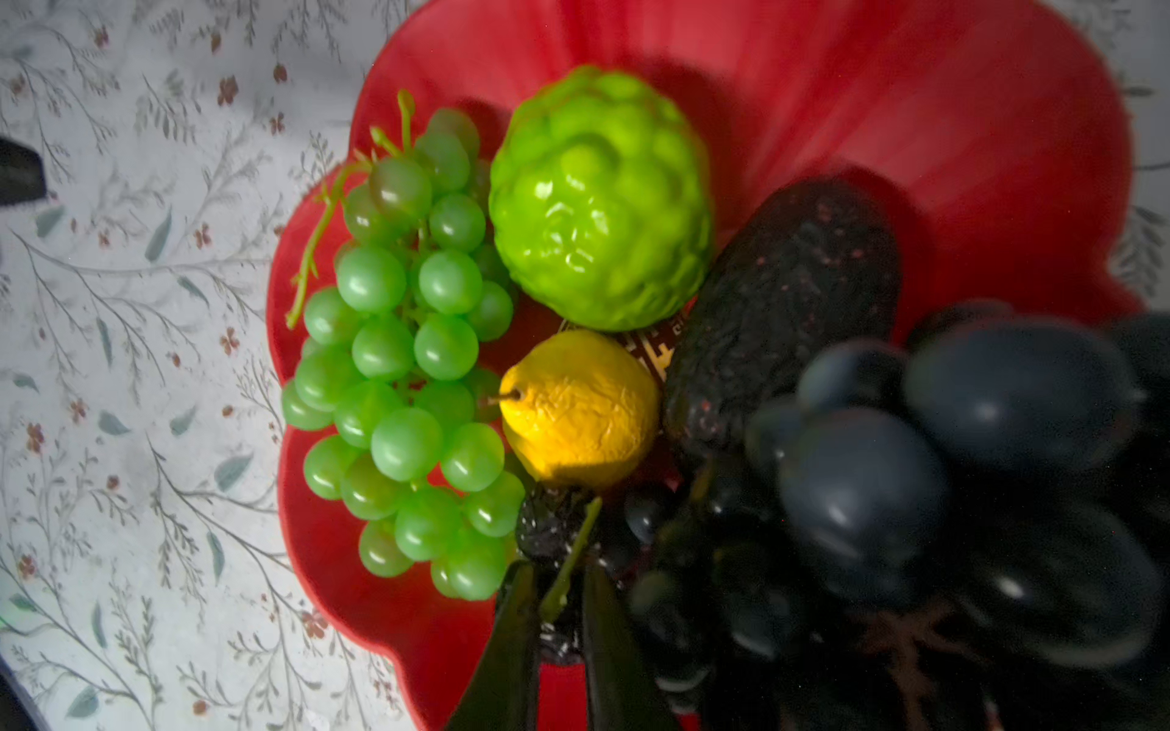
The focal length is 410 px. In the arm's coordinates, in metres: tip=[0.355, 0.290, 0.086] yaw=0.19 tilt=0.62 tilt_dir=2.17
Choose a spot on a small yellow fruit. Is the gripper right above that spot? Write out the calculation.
Small yellow fruit: pixel (579, 407)
Spot straight below the gripper: (569, 574)
Error right in the picture ≈ 0.000 m
Error up in the picture ≈ 0.040 m
Picture right, in the arm's axes = (cos(yaw), sin(yaw)) = (cos(0.19), sin(0.19)) = (0.982, 0.189)
Picture up, in the arm's axes = (-sin(yaw), cos(yaw)) = (-0.189, 0.982)
Move = error right × picture right + error up × picture up = 0.000 × (0.982, 0.189) + 0.040 × (-0.189, 0.982) = (-0.008, 0.039) m
Target = tip + move = (0.355, 0.290) + (-0.008, 0.039) = (0.347, 0.329) m
Distance to move = √((-0.008)² + 0.039²) = 0.040 m
Lined up (within 0.02 m)? 0.040 ≥ 0.02, so no
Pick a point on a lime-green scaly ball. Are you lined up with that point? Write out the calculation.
Lime-green scaly ball: pixel (599, 204)
Spot straight below the gripper: (569, 574)
Error right in the picture ≈ 0.010 m
Error up in the picture ≈ 0.086 m
Picture right, in the arm's axes = (cos(yaw), sin(yaw)) = (cos(0.19), sin(0.19)) = (0.982, 0.189)
Picture up, in the arm's axes = (-sin(yaw), cos(yaw)) = (-0.189, 0.982)
Move = error right × picture right + error up × picture up = 0.010 × (0.982, 0.189) + 0.086 × (-0.189, 0.982) = (-0.006, 0.086) m
Target = tip + move = (0.355, 0.290) + (-0.006, 0.086) = (0.349, 0.376) m
Distance to move = √((-0.006)² + 0.086²) = 0.086 m
Lined up (within 0.02 m)? 0.086 ≥ 0.02, so no
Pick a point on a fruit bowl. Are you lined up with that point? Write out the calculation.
Fruit bowl: pixel (952, 102)
Spot straight below the gripper: (569, 574)
Error right in the picture ≈ 0.101 m
Error up in the picture ≈ 0.115 m
Picture right, in the arm's axes = (cos(yaw), sin(yaw)) = (cos(0.19), sin(0.19)) = (0.982, 0.189)
Picture up, in the arm's axes = (-sin(yaw), cos(yaw)) = (-0.189, 0.982)
Move = error right × picture right + error up × picture up = 0.101 × (0.982, 0.189) + 0.115 × (-0.189, 0.982) = (0.077, 0.132) m
Target = tip + move = (0.355, 0.290) + (0.077, 0.132) = (0.432, 0.422) m
Distance to move = √(0.077² + 0.132²) = 0.153 m
Lined up (within 0.02 m)? 0.153 ≥ 0.02, so no
